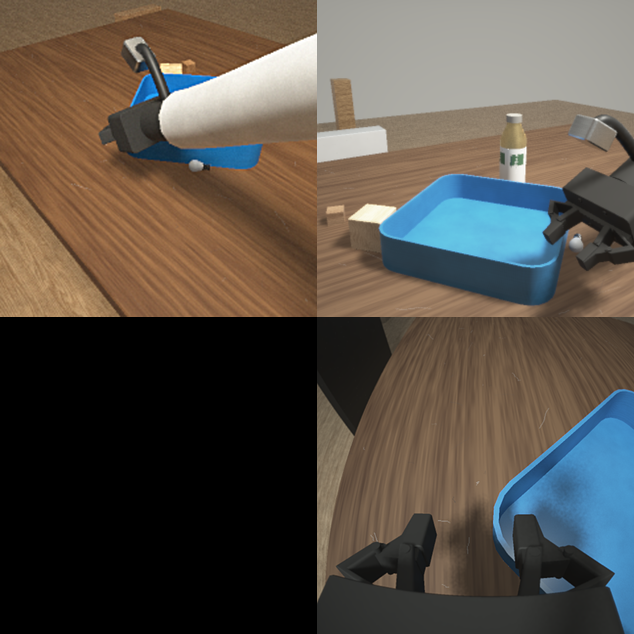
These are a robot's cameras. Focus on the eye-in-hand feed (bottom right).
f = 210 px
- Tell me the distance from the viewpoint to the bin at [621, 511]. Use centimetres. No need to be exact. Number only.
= 17
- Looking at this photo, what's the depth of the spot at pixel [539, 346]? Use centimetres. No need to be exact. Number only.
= 32
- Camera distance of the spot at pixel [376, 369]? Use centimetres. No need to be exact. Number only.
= 126
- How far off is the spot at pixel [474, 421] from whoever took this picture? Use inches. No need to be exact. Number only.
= 9
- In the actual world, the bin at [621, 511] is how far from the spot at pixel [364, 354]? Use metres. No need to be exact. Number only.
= 1.49
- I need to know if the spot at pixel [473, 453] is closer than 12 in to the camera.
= yes
